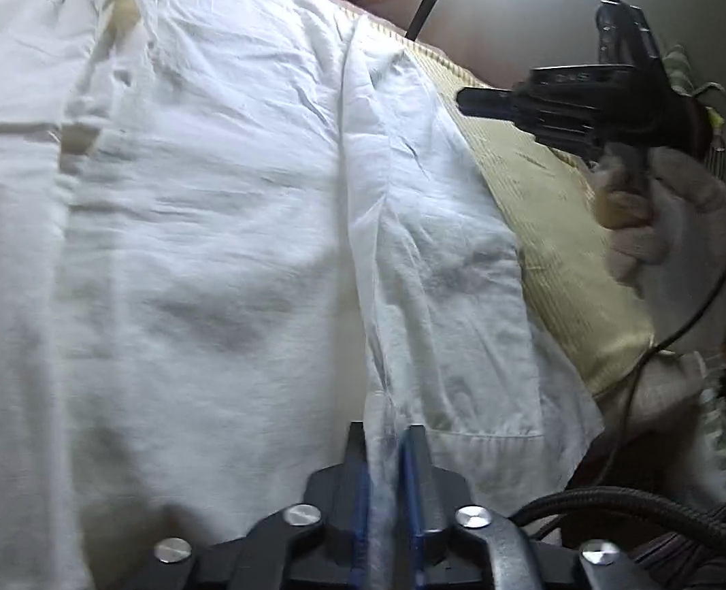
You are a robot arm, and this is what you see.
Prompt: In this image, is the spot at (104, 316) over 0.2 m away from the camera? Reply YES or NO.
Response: NO

